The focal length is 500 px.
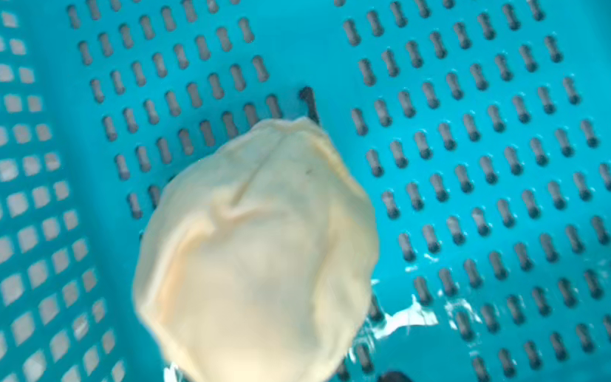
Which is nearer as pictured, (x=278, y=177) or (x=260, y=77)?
(x=278, y=177)

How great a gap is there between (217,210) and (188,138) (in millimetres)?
65

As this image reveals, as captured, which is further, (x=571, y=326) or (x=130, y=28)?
(x=571, y=326)

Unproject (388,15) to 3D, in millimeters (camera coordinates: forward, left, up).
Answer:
(199, -29, 62)

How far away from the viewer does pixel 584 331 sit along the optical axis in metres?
0.220

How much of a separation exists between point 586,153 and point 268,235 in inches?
5.22

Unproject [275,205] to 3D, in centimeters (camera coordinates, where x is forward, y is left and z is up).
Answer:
(13.7, 0.9, -0.3)

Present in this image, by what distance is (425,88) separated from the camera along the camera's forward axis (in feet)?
0.676

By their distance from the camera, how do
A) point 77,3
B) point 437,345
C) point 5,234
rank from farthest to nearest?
1. point 437,345
2. point 77,3
3. point 5,234

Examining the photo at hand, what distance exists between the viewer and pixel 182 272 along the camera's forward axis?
13.1cm

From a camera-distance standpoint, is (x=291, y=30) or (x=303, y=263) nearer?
(x=303, y=263)

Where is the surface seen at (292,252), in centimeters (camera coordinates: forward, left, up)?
(13.7, 0.5, -1.4)

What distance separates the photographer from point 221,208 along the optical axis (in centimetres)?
13.5

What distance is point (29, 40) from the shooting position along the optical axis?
168 millimetres

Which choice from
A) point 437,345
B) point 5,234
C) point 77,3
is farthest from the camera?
point 437,345

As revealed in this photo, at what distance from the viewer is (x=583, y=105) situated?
0.213 metres

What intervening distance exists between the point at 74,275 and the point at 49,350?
28 millimetres

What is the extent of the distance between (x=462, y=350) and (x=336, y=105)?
92mm

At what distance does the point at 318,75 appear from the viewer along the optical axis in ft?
0.645

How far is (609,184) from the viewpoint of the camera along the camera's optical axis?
0.219 m

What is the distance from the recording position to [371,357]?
0.677ft

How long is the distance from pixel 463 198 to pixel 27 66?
167 millimetres

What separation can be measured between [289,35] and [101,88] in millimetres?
76
